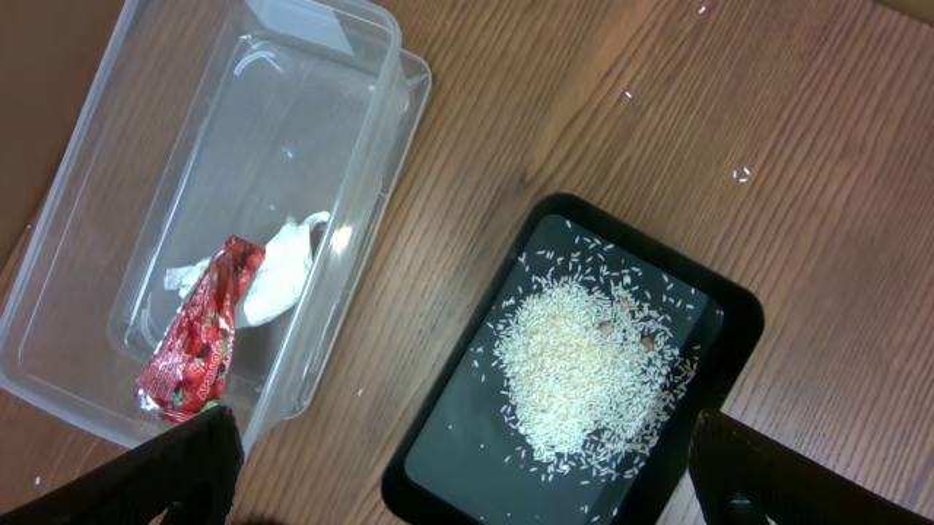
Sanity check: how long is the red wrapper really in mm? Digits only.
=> 131
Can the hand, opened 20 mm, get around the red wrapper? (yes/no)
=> No
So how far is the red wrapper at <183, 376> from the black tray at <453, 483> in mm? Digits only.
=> 218
